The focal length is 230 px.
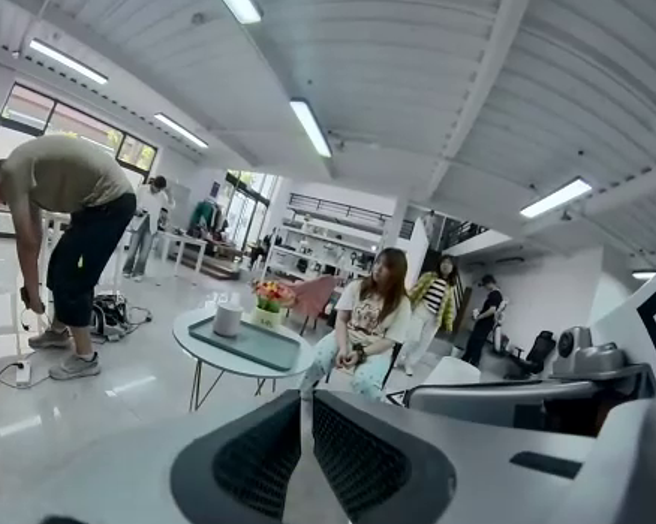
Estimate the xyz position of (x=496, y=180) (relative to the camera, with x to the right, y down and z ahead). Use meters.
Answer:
(2.406, -1.186, 2.829)

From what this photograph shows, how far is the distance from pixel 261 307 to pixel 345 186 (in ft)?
13.178

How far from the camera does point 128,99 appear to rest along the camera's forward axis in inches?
101.21

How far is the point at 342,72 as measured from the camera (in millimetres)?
1936

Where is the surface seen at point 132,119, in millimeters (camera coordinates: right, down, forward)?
(-3669, -2904, 3101)

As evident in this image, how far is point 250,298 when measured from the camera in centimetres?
360.1

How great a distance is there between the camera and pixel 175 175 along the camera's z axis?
14.478 ft

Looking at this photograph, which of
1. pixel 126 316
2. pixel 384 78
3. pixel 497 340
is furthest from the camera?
pixel 497 340

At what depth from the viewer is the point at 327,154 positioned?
3.136 m

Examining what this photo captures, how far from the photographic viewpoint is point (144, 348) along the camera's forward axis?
1291 mm

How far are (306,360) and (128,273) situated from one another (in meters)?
3.220

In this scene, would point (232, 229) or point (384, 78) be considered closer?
point (384, 78)

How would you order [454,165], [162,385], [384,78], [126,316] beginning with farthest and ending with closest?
[454,165], [384,78], [126,316], [162,385]

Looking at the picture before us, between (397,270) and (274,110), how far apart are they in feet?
9.448

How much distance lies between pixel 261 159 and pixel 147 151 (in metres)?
2.598

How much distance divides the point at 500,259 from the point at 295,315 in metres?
5.536

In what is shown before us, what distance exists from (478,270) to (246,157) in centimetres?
668.8

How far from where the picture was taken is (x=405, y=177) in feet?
12.626

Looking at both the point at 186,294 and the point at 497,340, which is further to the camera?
the point at 497,340

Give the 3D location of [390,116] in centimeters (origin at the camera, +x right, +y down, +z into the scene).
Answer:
(74.9, -171.0, 242.7)

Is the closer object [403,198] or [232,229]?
[403,198]

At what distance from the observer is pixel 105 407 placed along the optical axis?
677mm

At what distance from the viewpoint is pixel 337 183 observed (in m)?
4.457
